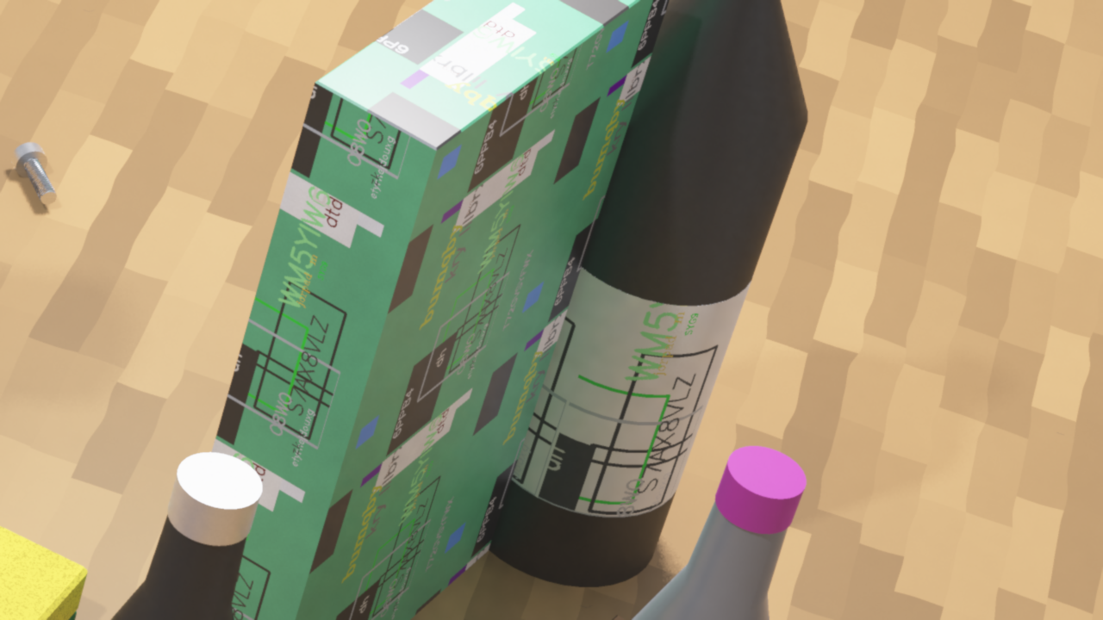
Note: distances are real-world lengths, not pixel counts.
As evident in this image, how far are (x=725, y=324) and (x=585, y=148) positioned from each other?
13.5 centimetres

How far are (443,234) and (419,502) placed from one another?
17.7 centimetres

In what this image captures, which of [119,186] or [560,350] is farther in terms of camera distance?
[119,186]

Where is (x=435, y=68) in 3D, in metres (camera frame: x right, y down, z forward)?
(-0.043, -0.090, 1.698)

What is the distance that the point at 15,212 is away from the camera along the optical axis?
2082 millimetres

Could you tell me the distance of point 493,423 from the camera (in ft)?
6.189

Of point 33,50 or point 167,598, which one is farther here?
point 33,50

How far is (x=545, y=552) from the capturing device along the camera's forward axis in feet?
6.432

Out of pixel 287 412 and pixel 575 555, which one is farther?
pixel 575 555

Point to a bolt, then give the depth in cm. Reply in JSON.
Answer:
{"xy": [34, 169], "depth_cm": 209.4}

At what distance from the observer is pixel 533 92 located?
171.9 cm

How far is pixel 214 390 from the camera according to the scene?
2015mm

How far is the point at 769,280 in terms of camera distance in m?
2.198

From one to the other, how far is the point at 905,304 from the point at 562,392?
13.39 inches

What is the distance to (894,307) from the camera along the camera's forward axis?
220.7 centimetres

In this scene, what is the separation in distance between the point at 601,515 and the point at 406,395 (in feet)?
0.669

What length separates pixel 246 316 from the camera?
2.064 m

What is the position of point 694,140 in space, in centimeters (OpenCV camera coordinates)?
(5.7, -6.8, 183.6)
